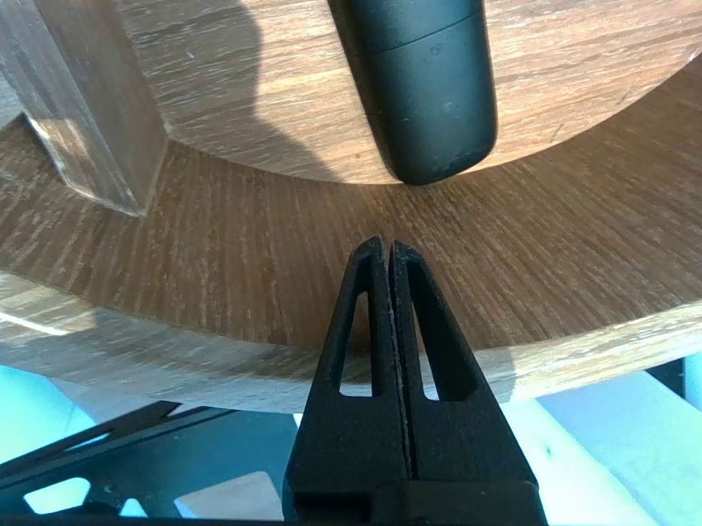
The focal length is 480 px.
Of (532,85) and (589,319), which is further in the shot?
(532,85)

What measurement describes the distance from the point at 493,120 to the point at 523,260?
5.7cm

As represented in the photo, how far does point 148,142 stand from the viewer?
133mm

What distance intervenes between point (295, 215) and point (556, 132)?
0.112 metres

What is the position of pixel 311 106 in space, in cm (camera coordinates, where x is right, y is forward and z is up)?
(-1.4, 16.5, 5.4)

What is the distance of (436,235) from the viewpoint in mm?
160

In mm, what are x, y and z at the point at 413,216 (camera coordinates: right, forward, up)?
(22, 168, 16)

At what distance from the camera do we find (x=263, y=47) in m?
0.151

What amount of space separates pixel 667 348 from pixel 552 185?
0.229 feet

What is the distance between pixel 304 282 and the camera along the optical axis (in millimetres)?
126

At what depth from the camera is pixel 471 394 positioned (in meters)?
0.084

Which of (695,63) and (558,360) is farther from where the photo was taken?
(695,63)

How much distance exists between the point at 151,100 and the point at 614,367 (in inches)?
6.15

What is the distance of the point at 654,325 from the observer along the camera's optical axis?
125 millimetres

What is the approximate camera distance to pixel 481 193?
178 millimetres

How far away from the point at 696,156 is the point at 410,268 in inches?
4.55

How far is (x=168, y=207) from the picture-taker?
125 millimetres

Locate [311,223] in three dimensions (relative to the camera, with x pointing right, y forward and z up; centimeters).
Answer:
(-1.3, 15.3, 1.3)

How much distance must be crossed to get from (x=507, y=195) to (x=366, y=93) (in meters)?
0.063

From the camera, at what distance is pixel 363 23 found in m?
0.143
